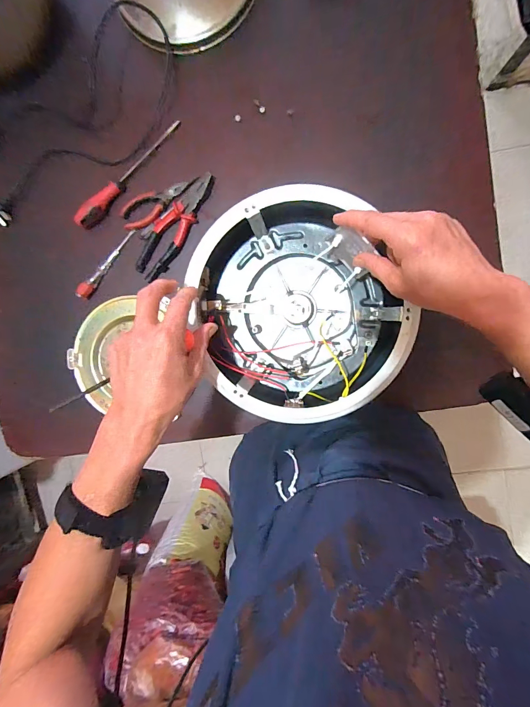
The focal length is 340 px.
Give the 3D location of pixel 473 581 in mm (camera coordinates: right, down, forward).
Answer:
(138, 152, 229)

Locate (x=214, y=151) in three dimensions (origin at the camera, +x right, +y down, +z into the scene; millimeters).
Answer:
(-87, -351, 597)

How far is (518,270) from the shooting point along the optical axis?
1296mm

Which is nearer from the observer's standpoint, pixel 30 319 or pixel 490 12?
pixel 30 319

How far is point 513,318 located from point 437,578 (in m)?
0.214

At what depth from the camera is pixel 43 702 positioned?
10.25 inches

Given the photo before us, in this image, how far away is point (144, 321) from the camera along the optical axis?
34.1 cm

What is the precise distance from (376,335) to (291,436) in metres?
0.183

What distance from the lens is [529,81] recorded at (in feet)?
3.521

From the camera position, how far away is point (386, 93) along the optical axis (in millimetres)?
573

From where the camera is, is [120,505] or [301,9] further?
[301,9]

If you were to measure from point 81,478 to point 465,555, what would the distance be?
0.334m

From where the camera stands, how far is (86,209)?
23.42 inches

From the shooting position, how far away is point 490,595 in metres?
0.219

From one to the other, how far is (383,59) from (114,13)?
45.3cm

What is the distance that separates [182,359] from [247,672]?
9.37 inches

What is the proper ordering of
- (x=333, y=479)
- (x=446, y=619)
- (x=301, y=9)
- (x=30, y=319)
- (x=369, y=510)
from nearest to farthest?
(x=446, y=619) → (x=369, y=510) → (x=333, y=479) → (x=301, y=9) → (x=30, y=319)

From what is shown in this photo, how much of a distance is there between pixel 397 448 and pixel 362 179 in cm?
45.9

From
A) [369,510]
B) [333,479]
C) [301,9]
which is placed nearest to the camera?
[369,510]

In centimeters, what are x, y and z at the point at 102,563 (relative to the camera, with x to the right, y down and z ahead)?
(-15.3, 19.7, 32.6)

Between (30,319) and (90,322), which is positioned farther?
(30,319)

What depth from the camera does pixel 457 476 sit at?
1.385 metres

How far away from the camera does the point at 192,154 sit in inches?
23.60
